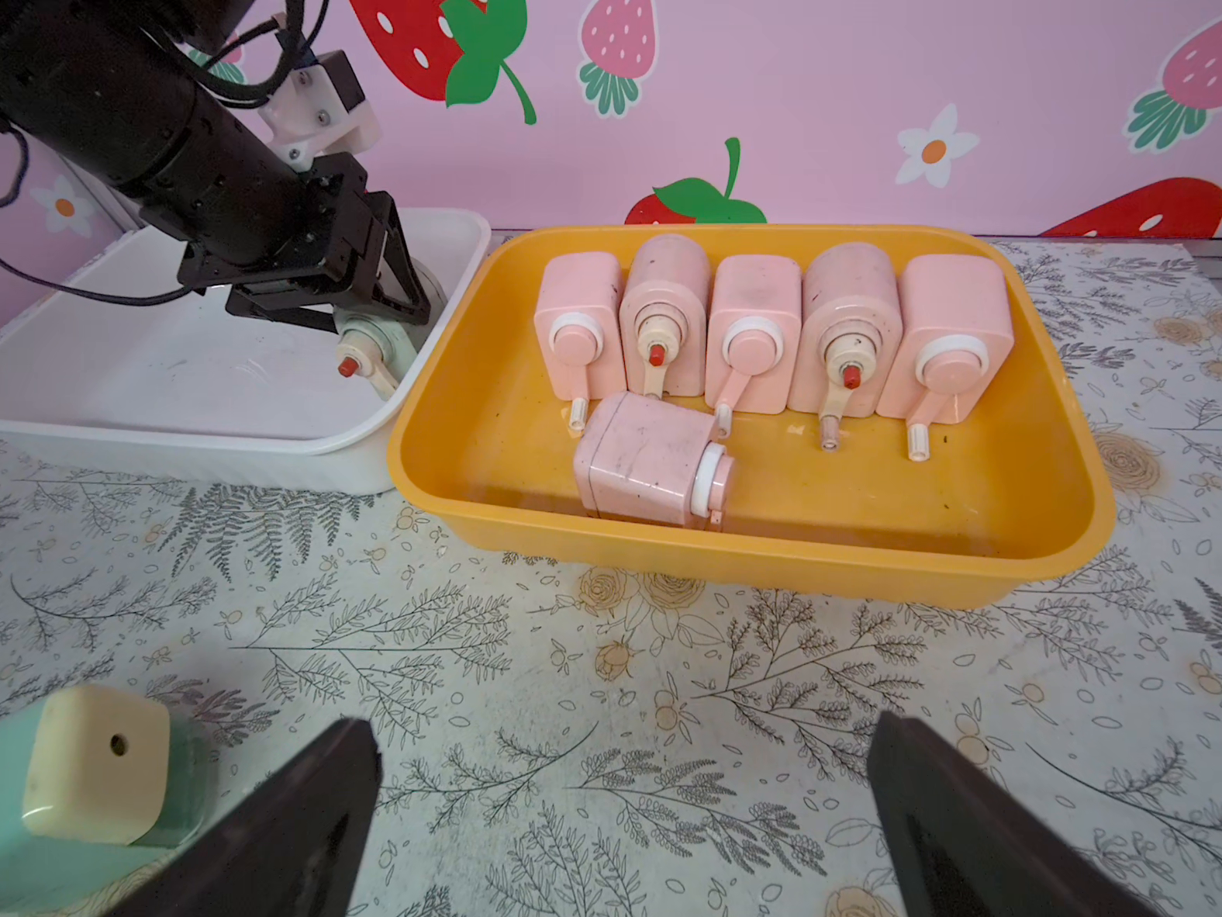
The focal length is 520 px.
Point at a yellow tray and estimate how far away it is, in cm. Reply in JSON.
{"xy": [859, 521], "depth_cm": 30.9}
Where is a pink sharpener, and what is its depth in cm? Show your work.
Position in the image: (653, 470)
Endpoints: (577, 447), (729, 477)
Apparent span = sqrt((729 - 577)**2 + (477 - 447)**2) = 155 px
Physical span ~ 7.5 cm
Distance = focal length * physical span / apparent span = 520 * 7.5 / 155 = 25.2 cm
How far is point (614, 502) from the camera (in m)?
0.263
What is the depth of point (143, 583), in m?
0.339
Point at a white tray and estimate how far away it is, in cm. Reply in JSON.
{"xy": [177, 389], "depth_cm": 45.0}
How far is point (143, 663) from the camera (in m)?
0.305
